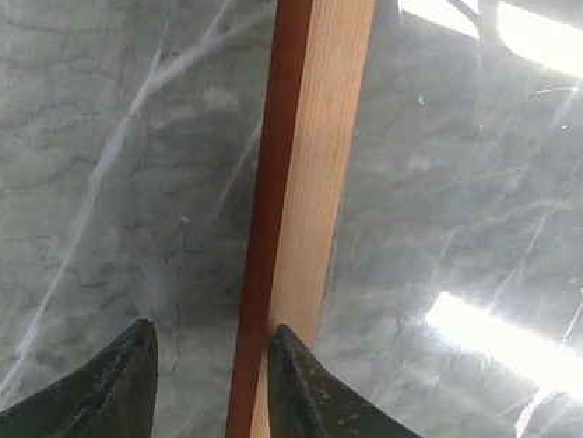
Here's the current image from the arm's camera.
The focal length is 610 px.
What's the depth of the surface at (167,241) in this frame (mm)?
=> It's about 150 millimetres away.
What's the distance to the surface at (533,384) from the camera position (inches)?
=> Maybe 9.0 inches.
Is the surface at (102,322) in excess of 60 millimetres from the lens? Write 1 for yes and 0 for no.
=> 1
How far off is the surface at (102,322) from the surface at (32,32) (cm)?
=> They're about 7.2 centimetres apart.
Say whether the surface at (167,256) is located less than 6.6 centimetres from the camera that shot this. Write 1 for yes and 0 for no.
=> 0
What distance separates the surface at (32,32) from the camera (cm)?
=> Estimated at 12.2 centimetres.
